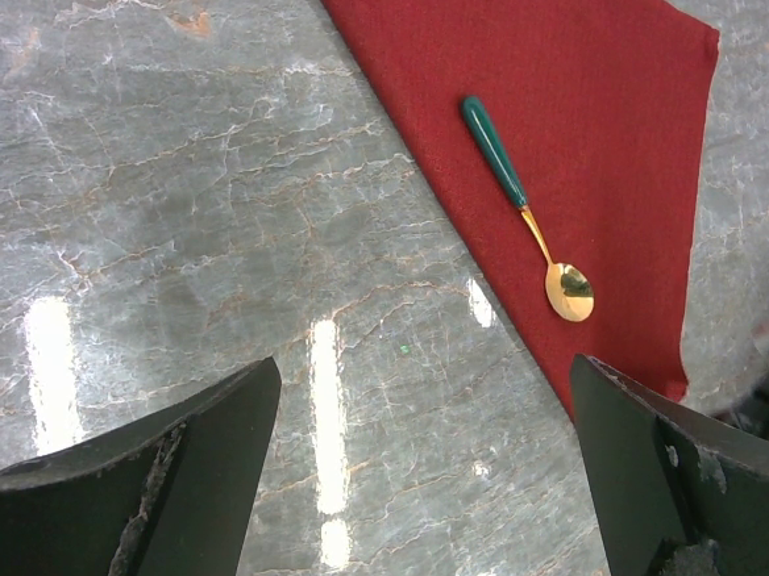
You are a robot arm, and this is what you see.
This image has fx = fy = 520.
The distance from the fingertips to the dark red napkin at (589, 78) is 35.0 cm.
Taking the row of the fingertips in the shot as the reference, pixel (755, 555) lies below it.
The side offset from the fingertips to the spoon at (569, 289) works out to 10.9 cm right.
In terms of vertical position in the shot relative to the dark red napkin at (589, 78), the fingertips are further down.
